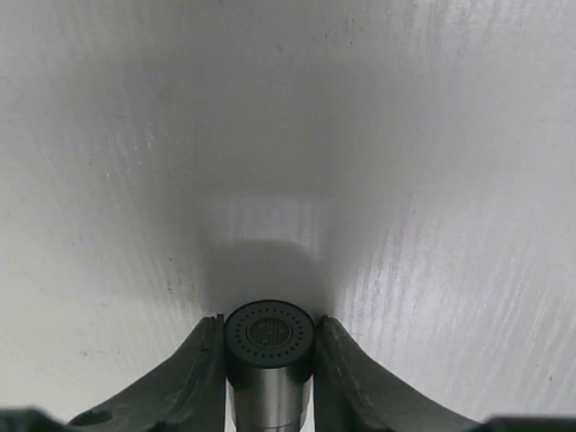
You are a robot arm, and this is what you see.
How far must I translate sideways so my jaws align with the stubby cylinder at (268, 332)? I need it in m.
The side-to-side move that centers the gripper on the stubby cylinder at (268, 332) is 0.001 m to the left.

